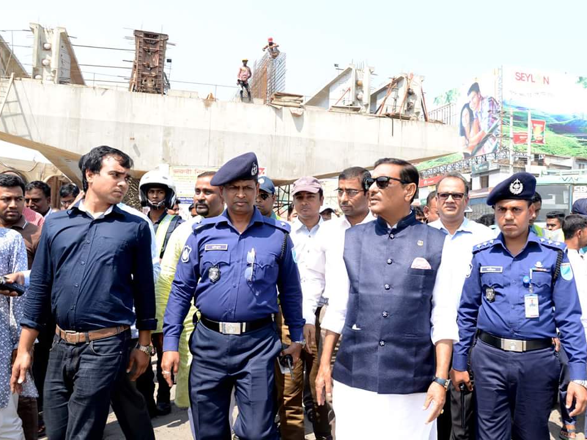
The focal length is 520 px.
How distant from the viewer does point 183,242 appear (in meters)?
4.42

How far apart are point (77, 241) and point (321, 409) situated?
2454mm

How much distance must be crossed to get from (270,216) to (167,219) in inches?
42.9

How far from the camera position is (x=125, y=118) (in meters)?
16.1

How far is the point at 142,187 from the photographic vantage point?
509cm

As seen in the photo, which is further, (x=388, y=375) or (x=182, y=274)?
(x=182, y=274)

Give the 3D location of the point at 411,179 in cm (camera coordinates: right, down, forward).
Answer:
(67, -23, 293)

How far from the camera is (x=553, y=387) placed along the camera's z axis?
3.14 meters

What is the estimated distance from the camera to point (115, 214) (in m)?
3.23

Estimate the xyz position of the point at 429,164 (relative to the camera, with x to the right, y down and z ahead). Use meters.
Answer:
(17.02, -6.92, 64.50)

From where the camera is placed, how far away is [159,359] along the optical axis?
5.30 m

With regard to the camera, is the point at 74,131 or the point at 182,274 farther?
the point at 74,131

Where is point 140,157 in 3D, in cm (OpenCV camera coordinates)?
(-475, -193, 1622)

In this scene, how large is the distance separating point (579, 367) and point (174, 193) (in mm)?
3834

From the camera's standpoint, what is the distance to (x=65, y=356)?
3055 millimetres

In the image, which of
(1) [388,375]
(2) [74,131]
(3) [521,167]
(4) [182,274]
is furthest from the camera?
(3) [521,167]

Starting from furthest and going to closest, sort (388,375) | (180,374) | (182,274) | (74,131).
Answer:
(74,131) → (180,374) → (182,274) → (388,375)

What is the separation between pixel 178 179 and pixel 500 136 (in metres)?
45.8

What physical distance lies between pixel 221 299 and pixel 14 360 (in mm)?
1732

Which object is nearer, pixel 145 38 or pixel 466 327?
pixel 466 327

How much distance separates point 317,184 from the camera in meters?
4.89

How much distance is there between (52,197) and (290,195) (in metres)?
8.21

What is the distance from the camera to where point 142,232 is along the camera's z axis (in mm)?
3243
